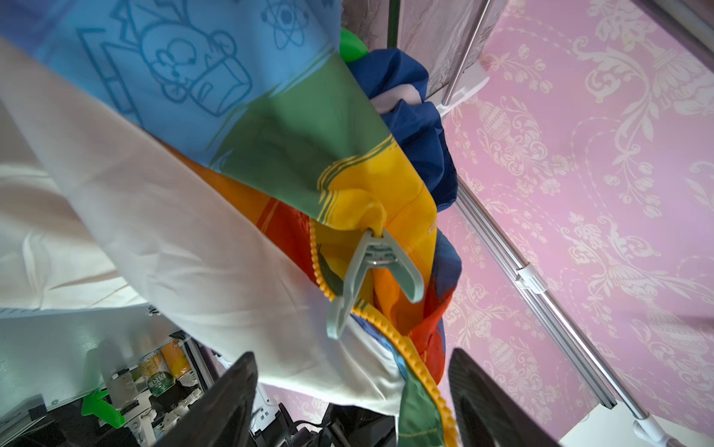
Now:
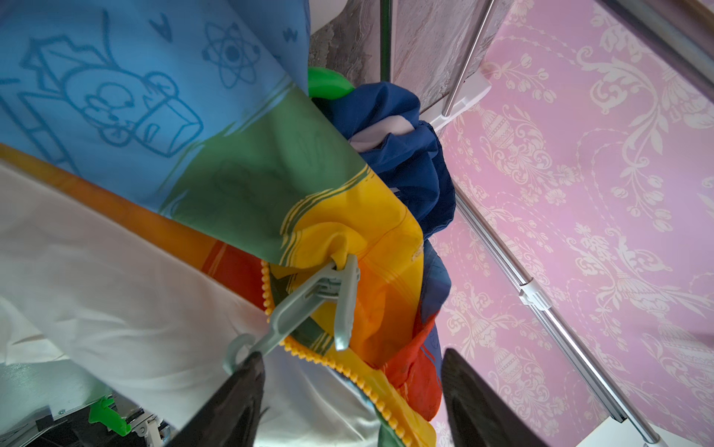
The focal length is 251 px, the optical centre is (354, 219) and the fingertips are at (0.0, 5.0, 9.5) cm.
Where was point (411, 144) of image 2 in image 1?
[420, 114]
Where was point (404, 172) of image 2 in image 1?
[412, 146]
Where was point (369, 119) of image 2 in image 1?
[382, 84]
